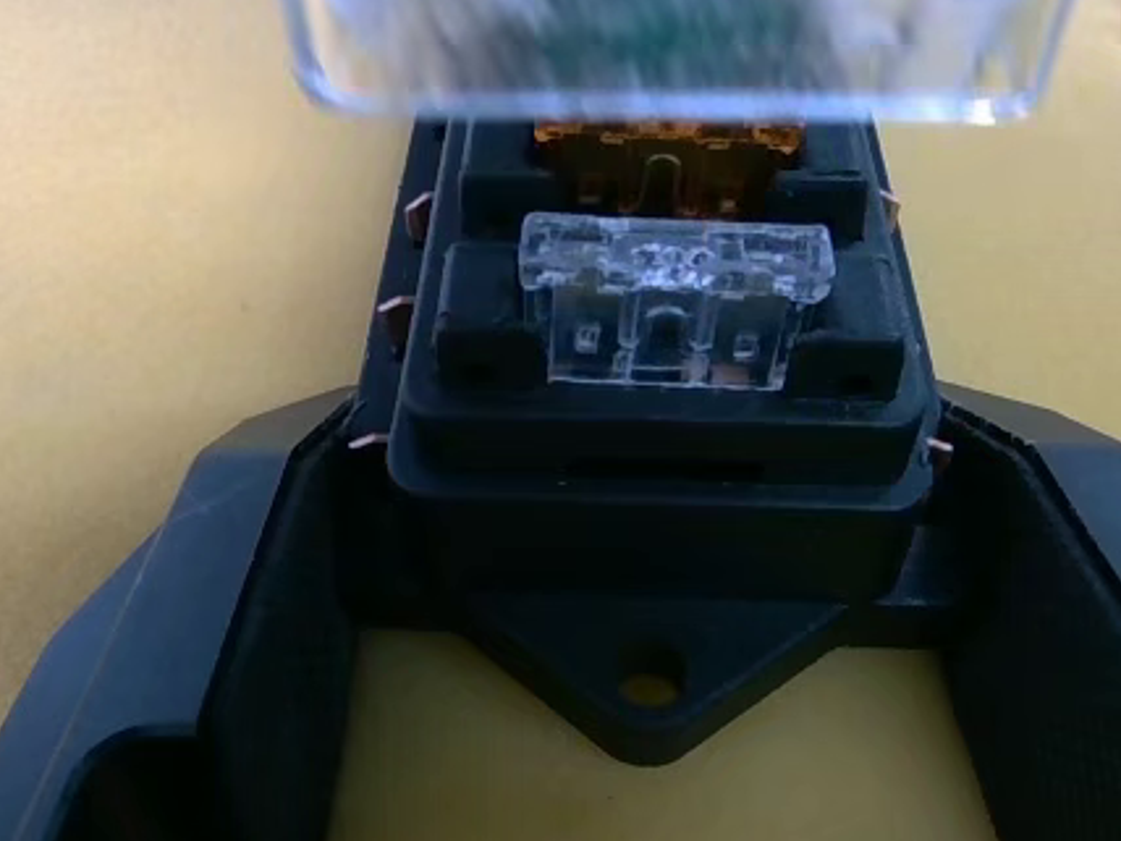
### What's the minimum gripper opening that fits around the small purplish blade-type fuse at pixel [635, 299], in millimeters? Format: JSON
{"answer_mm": 12}

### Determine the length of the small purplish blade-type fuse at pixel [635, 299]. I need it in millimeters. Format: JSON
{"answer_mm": 21}

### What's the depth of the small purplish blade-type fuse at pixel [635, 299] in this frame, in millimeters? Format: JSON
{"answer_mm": 73}

